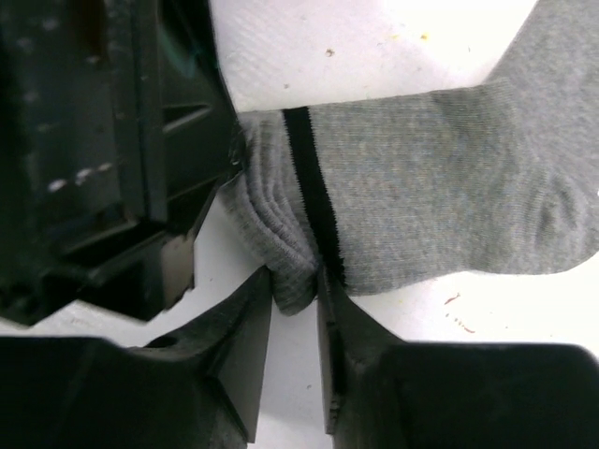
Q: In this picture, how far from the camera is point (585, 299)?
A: About 18.8 cm.
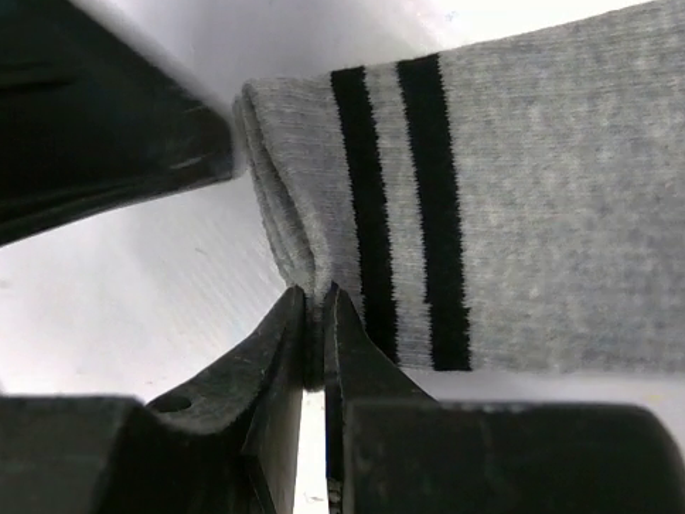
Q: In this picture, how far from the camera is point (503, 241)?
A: About 13.0 cm.
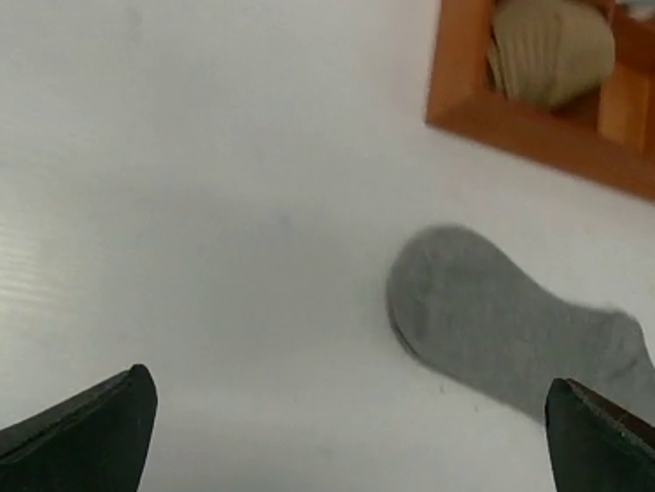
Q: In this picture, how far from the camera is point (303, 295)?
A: About 35.9 cm.
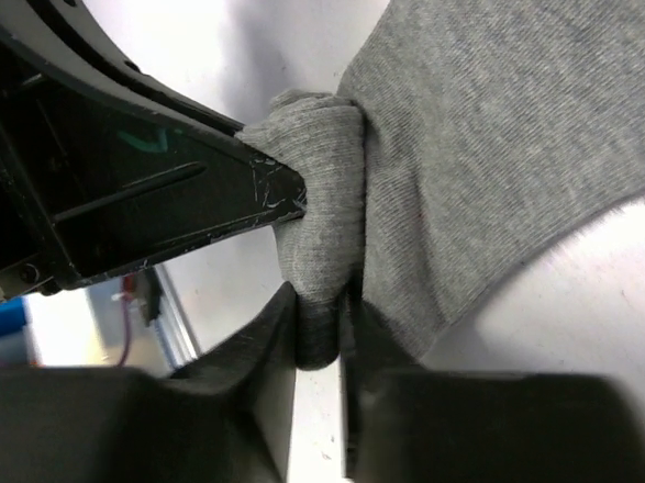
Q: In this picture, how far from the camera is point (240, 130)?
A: About 14.7 cm.
